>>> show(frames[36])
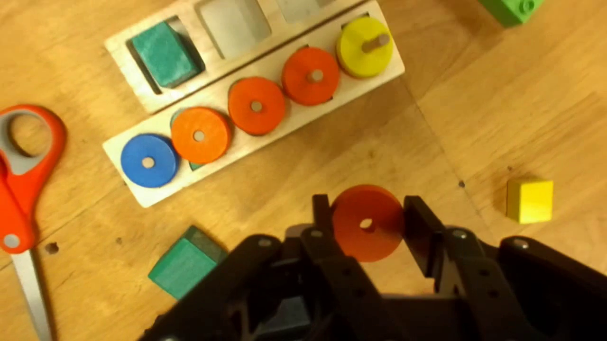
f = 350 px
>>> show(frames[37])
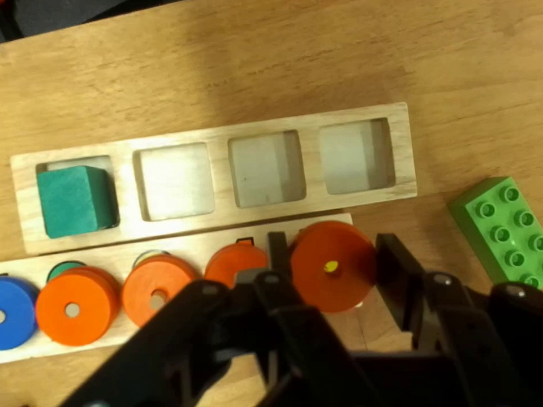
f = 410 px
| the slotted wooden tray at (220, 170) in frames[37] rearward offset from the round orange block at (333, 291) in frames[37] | 6.8 cm |
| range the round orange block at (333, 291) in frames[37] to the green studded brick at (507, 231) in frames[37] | 12.5 cm |
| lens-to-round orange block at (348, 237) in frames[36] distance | 16.4 cm |
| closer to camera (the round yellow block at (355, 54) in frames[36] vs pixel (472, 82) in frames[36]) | The round yellow block at (355, 54) in frames[36] |
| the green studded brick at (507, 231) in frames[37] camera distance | 22.5 cm |
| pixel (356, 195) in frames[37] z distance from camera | 23.0 cm |
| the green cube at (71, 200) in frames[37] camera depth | 19.2 cm |
